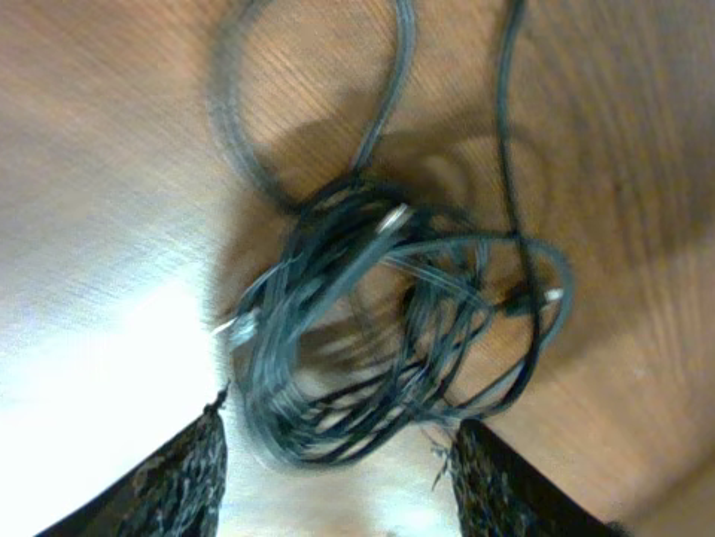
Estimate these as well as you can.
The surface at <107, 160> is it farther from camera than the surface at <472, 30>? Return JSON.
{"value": false}

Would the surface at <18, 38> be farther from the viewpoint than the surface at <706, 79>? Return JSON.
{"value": false}

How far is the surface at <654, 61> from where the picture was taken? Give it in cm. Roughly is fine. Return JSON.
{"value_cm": 17}

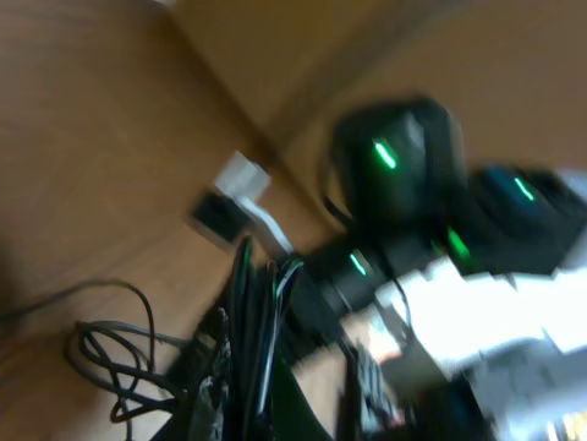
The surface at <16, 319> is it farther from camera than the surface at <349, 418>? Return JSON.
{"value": false}

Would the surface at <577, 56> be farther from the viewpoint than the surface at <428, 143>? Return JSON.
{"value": true}

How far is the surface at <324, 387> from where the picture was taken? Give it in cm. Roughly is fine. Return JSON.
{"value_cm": 51}

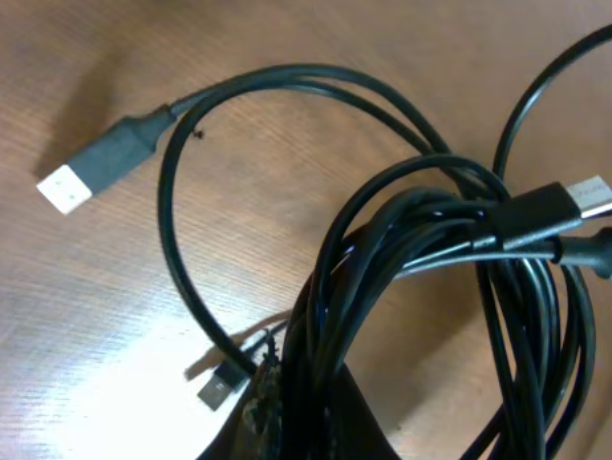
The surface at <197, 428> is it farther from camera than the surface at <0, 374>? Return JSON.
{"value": true}

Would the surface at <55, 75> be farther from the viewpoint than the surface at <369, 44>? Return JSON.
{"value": false}

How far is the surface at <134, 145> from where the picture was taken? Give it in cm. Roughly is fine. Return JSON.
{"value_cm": 15}

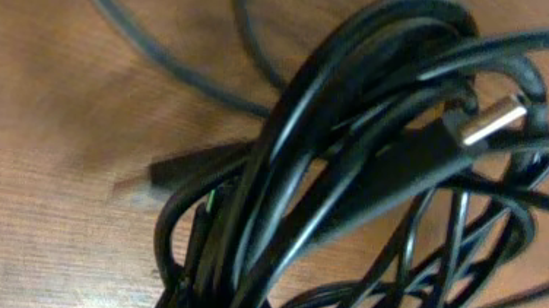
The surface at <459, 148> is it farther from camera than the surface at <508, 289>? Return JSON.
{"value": false}

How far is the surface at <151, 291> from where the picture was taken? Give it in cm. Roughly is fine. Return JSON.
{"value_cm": 17}

